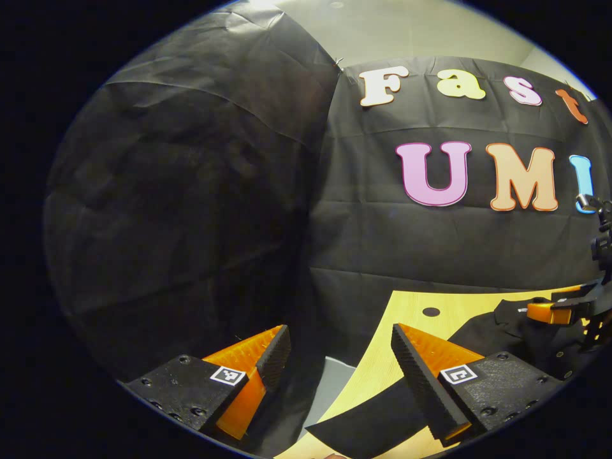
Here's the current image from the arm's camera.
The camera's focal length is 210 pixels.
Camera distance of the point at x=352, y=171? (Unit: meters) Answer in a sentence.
The depth of the point at x=352, y=171 is 0.884 meters.
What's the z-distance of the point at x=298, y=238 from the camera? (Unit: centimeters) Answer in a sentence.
Along the camera's viewing axis, the point at x=298, y=238 is 79.7 centimeters out.
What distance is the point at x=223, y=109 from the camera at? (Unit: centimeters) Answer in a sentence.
The z-distance from the camera to the point at x=223, y=109 is 32.8 centimeters.
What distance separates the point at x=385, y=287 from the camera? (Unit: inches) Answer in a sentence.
The point at x=385, y=287 is at a depth of 31.8 inches.
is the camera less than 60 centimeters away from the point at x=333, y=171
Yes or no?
no
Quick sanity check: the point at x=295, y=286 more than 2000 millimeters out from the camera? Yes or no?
no
